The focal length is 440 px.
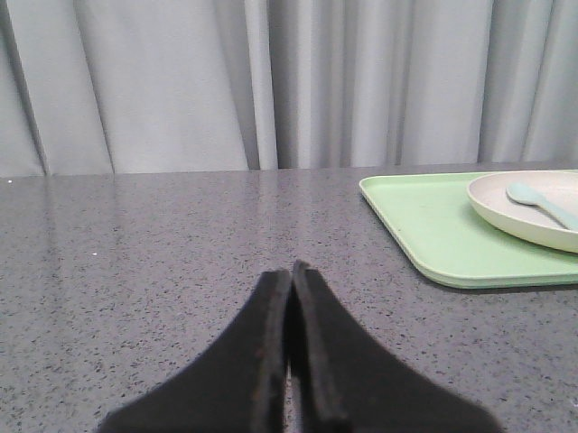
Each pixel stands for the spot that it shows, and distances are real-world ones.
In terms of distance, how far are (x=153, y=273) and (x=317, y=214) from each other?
0.625ft

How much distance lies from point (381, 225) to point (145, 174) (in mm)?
368

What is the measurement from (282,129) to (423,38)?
23.7 cm

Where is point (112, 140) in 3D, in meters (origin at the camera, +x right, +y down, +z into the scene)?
(-0.256, -0.081, 0.642)

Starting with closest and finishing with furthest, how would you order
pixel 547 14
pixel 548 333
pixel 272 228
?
pixel 548 333 < pixel 272 228 < pixel 547 14

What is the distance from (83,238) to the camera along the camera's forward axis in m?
0.429

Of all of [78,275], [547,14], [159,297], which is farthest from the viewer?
[547,14]

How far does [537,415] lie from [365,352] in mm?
190

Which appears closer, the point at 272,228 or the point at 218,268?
the point at 218,268

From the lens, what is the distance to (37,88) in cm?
60.1

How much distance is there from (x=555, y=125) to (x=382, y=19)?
316 mm

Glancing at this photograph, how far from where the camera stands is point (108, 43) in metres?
0.598

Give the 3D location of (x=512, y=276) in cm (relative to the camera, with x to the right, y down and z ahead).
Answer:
(15.6, 5.6, 31.3)

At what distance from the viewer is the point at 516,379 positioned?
237 millimetres

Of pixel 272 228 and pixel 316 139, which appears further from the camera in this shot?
pixel 316 139

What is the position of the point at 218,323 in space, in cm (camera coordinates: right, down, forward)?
(-4.7, 8.3, 28.9)

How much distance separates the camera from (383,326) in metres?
0.283

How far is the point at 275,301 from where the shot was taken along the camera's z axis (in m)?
0.099

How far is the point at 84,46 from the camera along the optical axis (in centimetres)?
59.7

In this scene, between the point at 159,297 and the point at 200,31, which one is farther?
the point at 200,31

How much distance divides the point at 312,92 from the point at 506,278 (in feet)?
1.311

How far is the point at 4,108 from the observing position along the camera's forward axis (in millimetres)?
608

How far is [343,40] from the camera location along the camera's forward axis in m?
0.636
